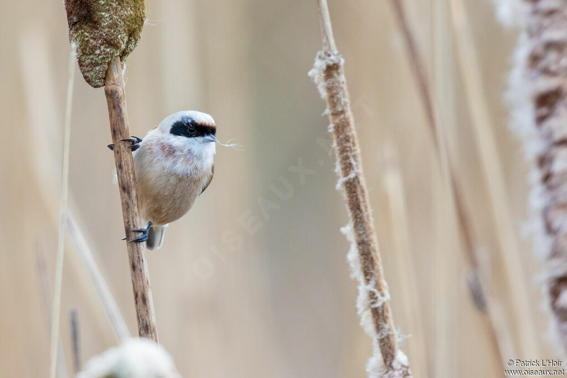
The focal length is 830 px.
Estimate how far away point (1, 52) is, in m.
0.615
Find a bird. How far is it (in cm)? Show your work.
Location: (171, 170)
Edge pixels: (146, 245), (194, 110)
Size in the image = √((194 - 146)² + (245 - 110)²) = 143 px
True size ≈ 8.9 cm
Depth = focal length · true size / size in the image = 830 · 8.9 / 143 = 51.7 cm
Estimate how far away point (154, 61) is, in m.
0.623
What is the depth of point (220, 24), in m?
0.647
